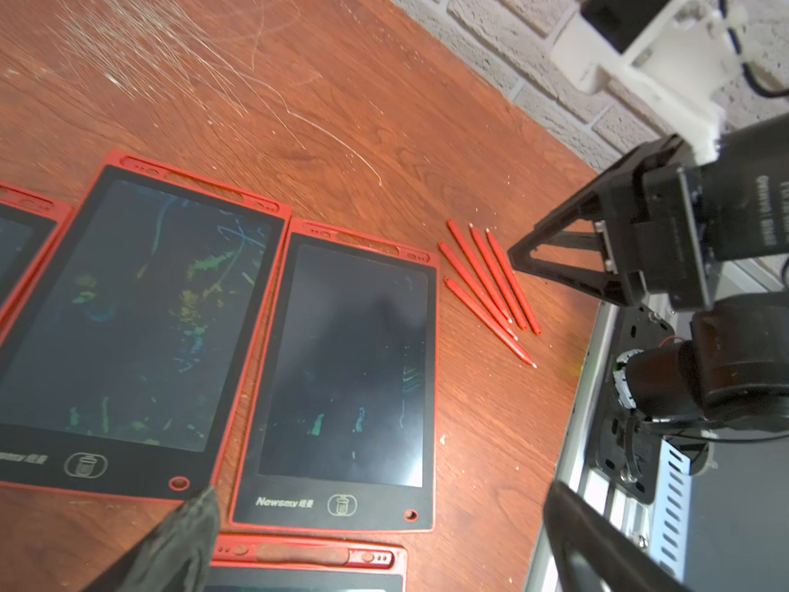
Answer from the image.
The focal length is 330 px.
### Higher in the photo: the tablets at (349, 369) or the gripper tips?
the tablets at (349, 369)

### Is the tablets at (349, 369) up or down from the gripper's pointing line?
down

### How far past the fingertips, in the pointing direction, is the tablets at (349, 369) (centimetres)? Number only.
15.0

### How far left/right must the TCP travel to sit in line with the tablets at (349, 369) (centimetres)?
2.9 to the left

